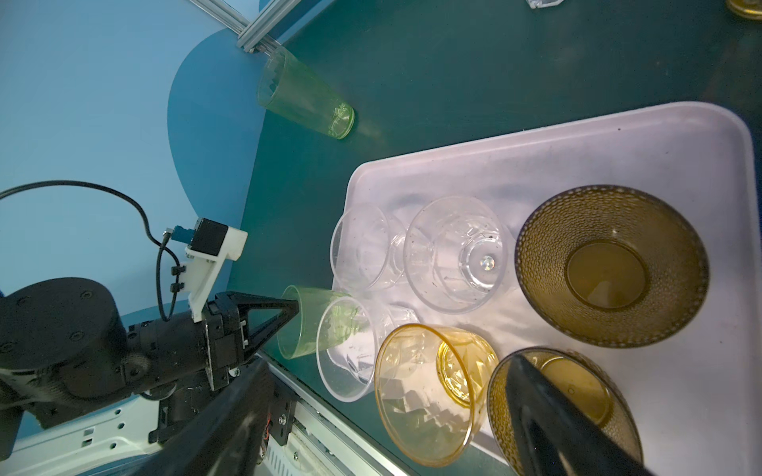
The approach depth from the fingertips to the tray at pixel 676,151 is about 137 mm.
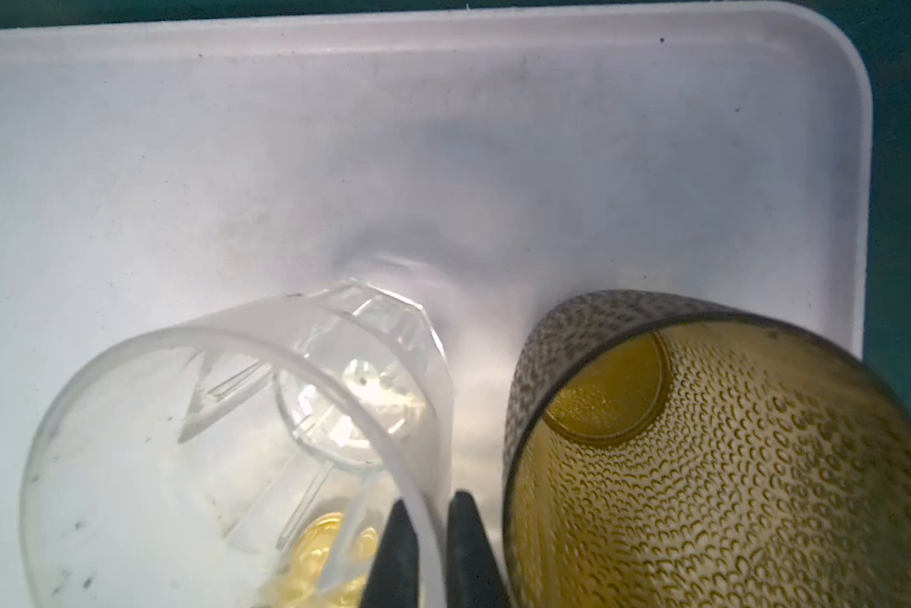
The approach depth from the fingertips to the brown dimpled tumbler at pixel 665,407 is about 74 mm.
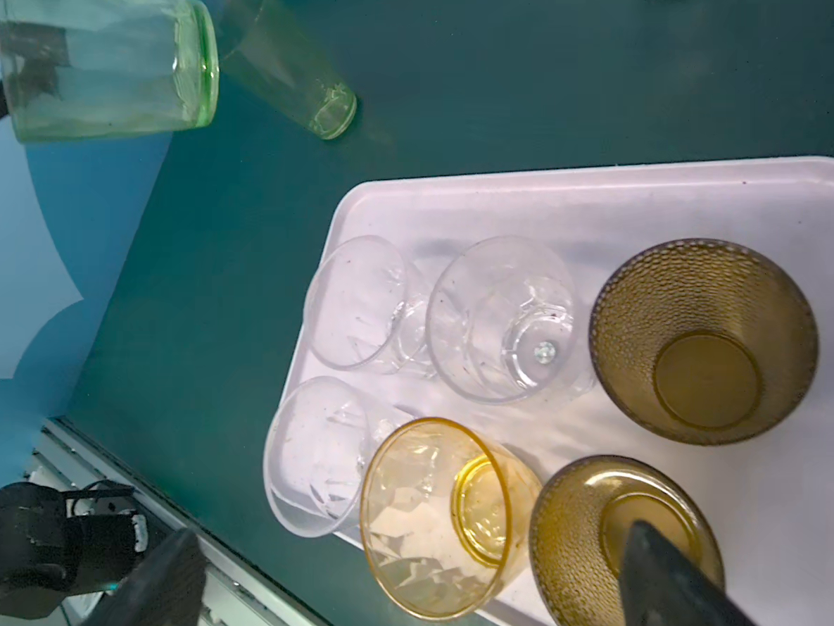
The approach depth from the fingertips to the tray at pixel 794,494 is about 103 mm.
